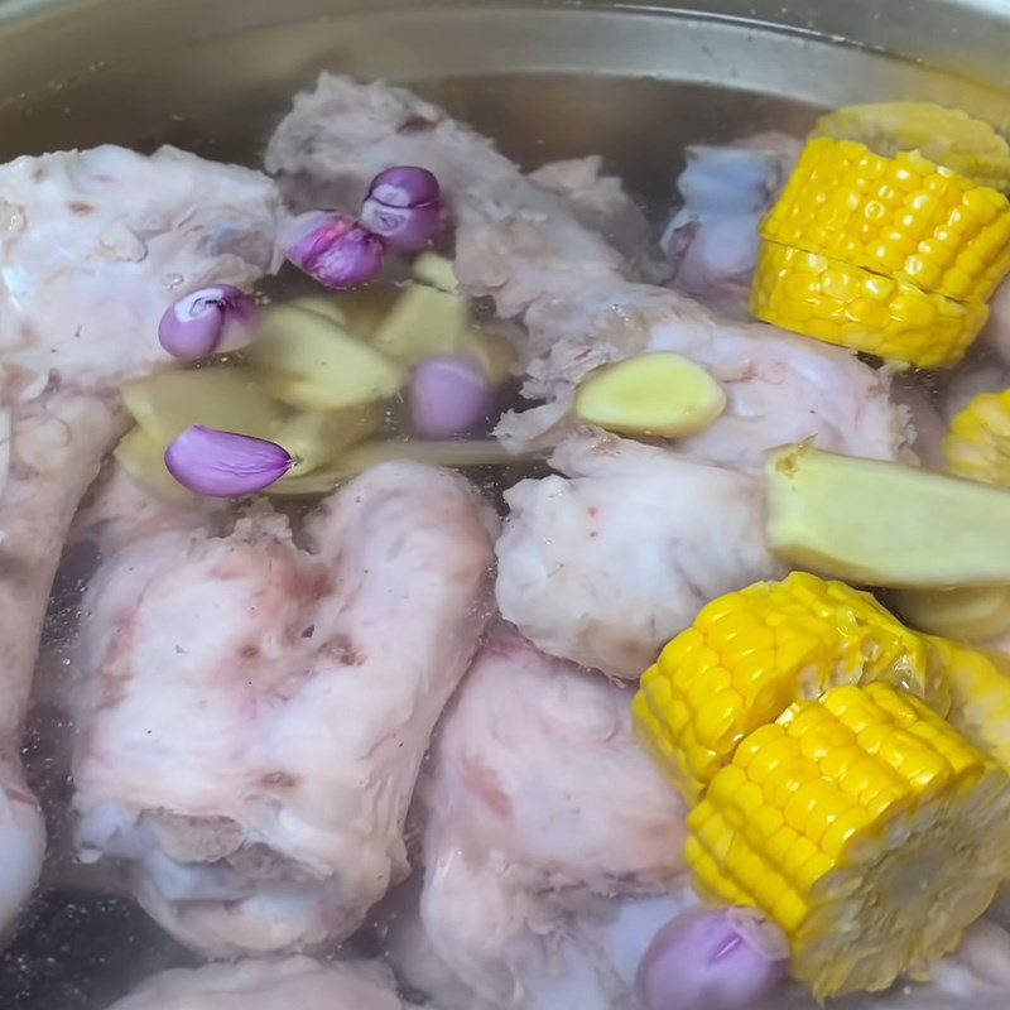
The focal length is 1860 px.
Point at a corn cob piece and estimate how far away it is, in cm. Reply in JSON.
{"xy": [768, 668], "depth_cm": 30.1}
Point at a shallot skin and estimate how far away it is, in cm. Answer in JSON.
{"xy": [225, 462], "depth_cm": 34.8}
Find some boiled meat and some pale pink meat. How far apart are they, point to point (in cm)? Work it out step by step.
Boiled meat: pixel (278, 705), depth ~ 31.9 cm
Pale pink meat: pixel (575, 282), depth ~ 38.0 cm
Difference in the image plane ~ 9.6 cm
Depth difference = 38.0 - 31.9 = 6.1 cm
Straight-line distance = sqrt(difference in the image plane**2 + depth difference**2) = sqrt(9.6**2 + 6.1**2) = 11.4 cm
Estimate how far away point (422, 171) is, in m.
0.395
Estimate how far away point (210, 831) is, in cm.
31.0
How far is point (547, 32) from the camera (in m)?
0.450
